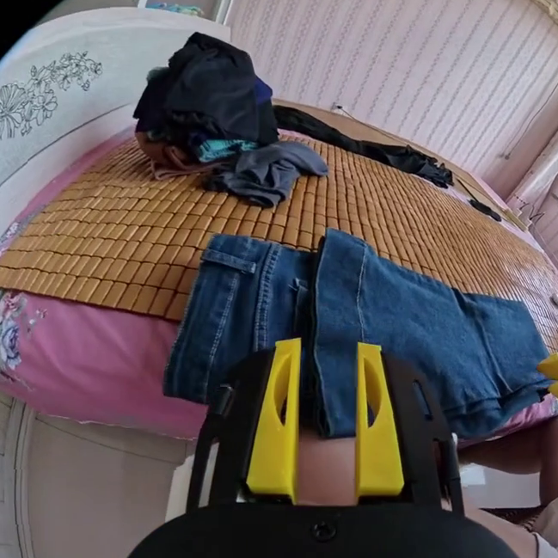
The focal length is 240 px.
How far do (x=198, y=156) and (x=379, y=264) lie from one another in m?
0.44

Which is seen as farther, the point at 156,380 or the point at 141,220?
the point at 141,220

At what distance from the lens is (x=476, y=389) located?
22.4cm

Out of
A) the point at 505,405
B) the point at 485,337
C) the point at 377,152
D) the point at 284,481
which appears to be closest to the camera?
the point at 284,481

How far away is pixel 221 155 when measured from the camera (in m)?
0.52

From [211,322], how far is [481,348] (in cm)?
39.5

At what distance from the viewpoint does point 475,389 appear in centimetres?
22.3

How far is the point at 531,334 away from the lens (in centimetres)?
31.5

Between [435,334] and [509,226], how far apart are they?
1327 millimetres

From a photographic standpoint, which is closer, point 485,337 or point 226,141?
point 485,337

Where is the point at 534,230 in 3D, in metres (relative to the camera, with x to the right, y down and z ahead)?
(2.177, -0.623, 1.382)

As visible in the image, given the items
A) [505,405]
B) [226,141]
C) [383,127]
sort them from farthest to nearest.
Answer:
[383,127] > [226,141] > [505,405]

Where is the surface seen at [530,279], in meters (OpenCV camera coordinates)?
(0.933, -0.069, 0.600)

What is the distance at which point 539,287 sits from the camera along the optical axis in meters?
0.59

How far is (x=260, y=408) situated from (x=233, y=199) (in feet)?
1.45

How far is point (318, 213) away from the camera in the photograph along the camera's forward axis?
0.48m

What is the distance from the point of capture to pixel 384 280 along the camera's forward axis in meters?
0.32

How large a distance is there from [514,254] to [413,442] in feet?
3.72

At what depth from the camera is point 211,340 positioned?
22.5 centimetres

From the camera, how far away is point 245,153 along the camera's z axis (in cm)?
50.5

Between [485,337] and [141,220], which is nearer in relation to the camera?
[485,337]

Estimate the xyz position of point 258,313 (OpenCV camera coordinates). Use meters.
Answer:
(-0.022, 0.035, 0.252)

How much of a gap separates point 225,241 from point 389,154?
3.285 feet
